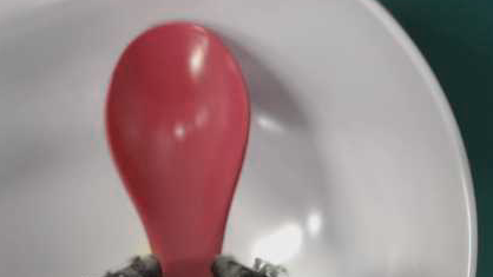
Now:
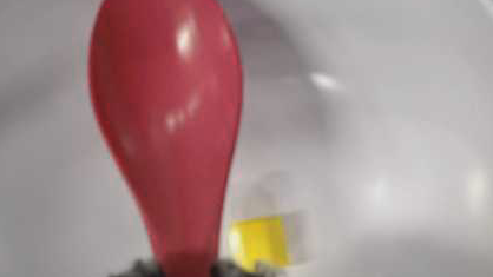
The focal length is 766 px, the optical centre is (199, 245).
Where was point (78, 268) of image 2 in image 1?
[31, 274]
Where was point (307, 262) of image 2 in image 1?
out of view
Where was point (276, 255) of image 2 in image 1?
out of view
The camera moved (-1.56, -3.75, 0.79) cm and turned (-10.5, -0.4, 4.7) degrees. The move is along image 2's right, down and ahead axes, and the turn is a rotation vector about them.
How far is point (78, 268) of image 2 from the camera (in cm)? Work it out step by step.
Match in image 1: (31, 274)
Lens distortion: small
Without the rotation = (31, 274) rotated by (10.5, 0.4, -4.7) degrees = (32, 147)
Disparity in y = 147 - 268 = -121 px
Pixels from centre = 147 - 245 = -98 px
Depth = (focal length * move down - pixels from centre * move ahead) / disparity = (766 * (-3.75) - (-98) * 0.79) / (-121) = (-2872.5 - (-77.42)) / (-121) = -2795.08 / (-121) = 23.1 cm
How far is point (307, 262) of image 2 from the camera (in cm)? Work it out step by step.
Match in image 1: out of view, so can't triangulate
Depth ~ 23.5 cm
